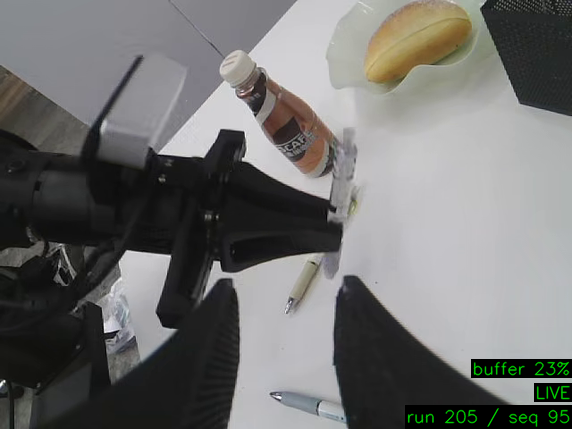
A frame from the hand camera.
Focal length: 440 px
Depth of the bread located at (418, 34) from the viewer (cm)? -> 44.9 cm
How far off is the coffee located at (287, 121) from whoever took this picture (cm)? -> 44.9 cm
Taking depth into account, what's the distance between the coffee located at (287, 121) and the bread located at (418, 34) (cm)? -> 16.0 cm
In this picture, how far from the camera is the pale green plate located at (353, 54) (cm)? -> 54.0 cm
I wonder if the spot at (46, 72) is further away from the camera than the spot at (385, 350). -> yes
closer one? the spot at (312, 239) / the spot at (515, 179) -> the spot at (312, 239)
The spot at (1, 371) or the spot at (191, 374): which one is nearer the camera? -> the spot at (191, 374)
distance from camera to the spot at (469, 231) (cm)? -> 35.9 cm
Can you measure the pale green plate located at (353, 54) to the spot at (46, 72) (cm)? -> 91.9 cm
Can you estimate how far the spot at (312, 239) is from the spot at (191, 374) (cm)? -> 18.3 cm
